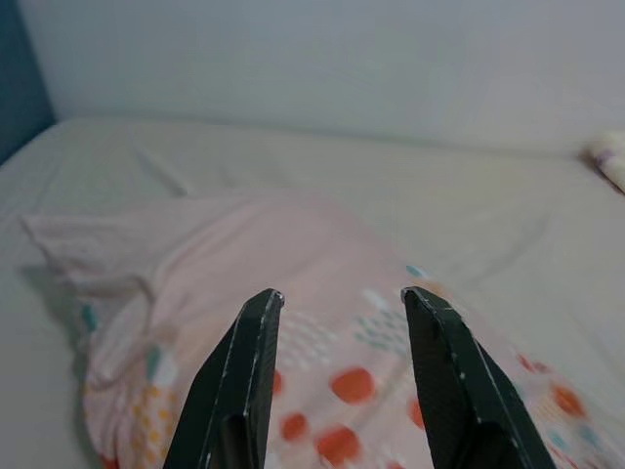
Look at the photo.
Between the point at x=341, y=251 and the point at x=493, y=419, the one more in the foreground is the point at x=493, y=419.
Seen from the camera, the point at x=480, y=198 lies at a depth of 79 cm.
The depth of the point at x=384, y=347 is 30 cm.
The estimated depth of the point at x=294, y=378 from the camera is 27 cm.
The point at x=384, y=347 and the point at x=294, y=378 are 7 cm apart.
